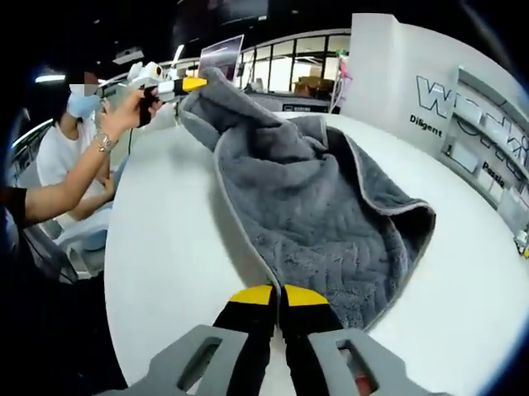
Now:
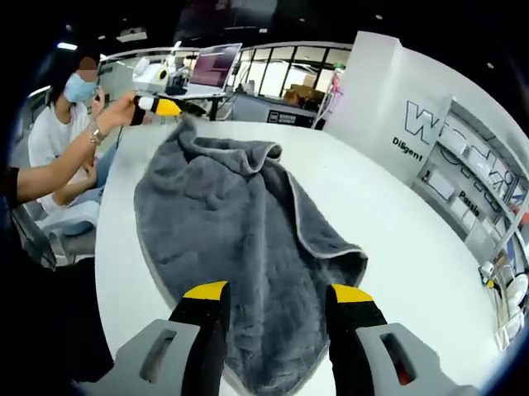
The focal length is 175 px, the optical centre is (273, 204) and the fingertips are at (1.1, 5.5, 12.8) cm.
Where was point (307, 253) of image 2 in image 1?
[372, 211]
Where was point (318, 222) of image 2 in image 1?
[381, 181]
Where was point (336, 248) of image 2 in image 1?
[402, 204]
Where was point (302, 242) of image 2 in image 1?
[367, 200]
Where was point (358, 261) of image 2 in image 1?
[426, 218]
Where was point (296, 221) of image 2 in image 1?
[358, 181]
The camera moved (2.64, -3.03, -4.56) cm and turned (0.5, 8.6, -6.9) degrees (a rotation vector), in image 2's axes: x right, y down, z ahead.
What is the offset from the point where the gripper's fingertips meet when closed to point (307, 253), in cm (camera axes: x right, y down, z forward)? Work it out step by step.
Match in image 1: (372, 211)
Lens distortion: too large to triangulate
Depth by eye ≈ 23.7 cm
Right of the camera ≈ 4.7 cm
Down from the camera ≈ 6.9 cm
From the fingertips = (right, down, depth) - fingertips = (4.7, 6.9, 23.7) - (1.1, 5.5, 12.8) = (3.6, 1.4, 10.9) cm
Would closing now pinch that exact spot? no
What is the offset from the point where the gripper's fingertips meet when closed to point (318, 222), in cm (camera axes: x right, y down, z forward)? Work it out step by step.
Match in image 1: (381, 181)
Lens distortion: too large to triangulate
Depth by eye ≈ 27.7 cm
Right of the camera ≈ 7.3 cm
Down from the camera ≈ 2.9 cm
From the fingertips = (right, down, depth) - fingertips = (7.3, 2.9, 27.7) - (1.1, 5.5, 12.8) = (6.2, -2.6, 14.9) cm
Would closing now pinch that exact spot? no
